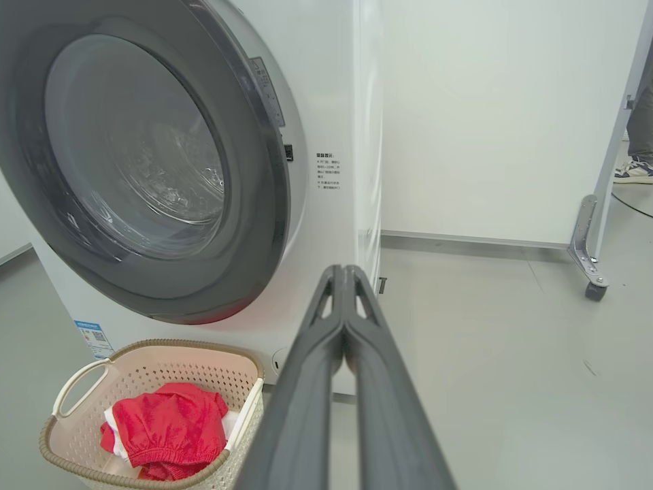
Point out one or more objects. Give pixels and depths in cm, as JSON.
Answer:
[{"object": "wheeled white partition", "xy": [494, 123], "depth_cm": 87.6}]

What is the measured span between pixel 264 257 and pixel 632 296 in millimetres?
1023

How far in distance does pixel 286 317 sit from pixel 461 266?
71.2 cm

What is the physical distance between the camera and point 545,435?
54.2 centimetres

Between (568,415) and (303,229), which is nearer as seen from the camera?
(303,229)

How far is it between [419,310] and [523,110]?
56.6 centimetres

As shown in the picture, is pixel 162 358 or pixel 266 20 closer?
pixel 266 20

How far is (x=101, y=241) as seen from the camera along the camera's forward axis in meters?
0.518

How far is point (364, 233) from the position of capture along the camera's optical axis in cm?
51.6

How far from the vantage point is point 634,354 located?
68.9cm

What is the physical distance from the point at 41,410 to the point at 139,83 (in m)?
0.657

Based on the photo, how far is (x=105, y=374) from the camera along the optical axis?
21.14 inches

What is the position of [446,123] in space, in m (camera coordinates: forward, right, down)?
(0.905, 0.316, -0.322)

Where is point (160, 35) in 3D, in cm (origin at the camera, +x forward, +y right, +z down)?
(34.7, -16.8, -21.2)

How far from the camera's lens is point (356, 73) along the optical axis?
0.373m

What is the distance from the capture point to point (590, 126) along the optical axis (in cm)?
82.3

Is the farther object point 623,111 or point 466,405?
point 623,111

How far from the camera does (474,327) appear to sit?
79.6 centimetres
